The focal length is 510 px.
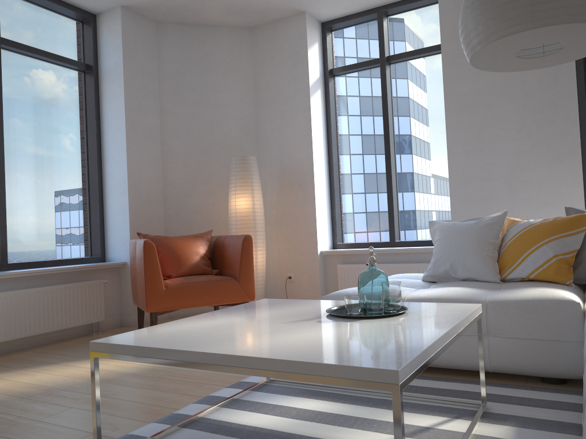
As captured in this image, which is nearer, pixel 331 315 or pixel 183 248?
pixel 331 315

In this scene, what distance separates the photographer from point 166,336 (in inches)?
68.6

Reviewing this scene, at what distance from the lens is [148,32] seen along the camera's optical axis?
504 cm

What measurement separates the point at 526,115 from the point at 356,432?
10.4 feet

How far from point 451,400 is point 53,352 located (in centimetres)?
287

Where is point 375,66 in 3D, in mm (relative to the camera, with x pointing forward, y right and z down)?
(5185, 839, -1564)

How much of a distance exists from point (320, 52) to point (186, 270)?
8.96 ft

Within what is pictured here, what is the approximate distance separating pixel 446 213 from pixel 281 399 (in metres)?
3.05

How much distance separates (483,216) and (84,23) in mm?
4126

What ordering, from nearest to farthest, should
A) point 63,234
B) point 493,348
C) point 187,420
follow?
point 187,420 → point 493,348 → point 63,234

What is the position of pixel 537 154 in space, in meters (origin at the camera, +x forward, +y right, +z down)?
(4.03, 1.94, -0.52)

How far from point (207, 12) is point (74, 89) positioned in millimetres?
1478

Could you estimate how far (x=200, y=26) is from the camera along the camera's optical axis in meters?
5.26

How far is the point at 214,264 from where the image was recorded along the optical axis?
14.7ft

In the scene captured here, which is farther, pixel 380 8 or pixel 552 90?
pixel 380 8

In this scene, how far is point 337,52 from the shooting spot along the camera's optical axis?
5.41 metres

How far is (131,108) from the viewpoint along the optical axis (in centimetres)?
480

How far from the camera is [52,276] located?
416 centimetres

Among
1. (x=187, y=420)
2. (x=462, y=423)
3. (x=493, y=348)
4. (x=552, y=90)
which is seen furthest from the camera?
(x=552, y=90)

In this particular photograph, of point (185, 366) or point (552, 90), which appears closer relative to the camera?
point (185, 366)

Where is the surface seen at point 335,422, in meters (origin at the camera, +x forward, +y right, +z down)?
(2.04, 0.17, 0.82)

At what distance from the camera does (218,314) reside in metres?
2.21

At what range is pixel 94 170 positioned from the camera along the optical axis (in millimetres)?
4849
